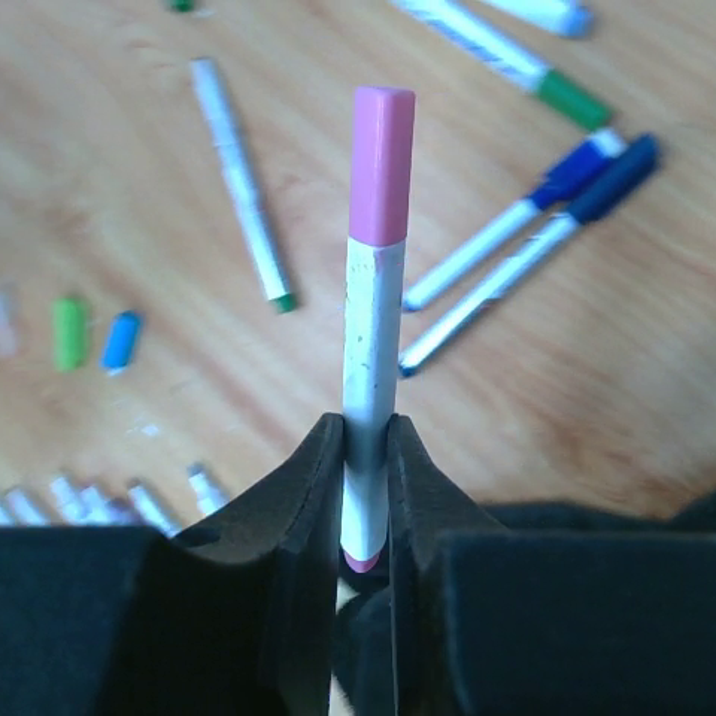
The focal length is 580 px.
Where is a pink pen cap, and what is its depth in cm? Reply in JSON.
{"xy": [382, 108], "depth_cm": 10.8}
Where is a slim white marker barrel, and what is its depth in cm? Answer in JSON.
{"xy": [209, 85], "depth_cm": 27.8}
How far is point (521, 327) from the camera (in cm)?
25.4
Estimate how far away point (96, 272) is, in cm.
32.5
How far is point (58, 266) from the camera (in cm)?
33.3
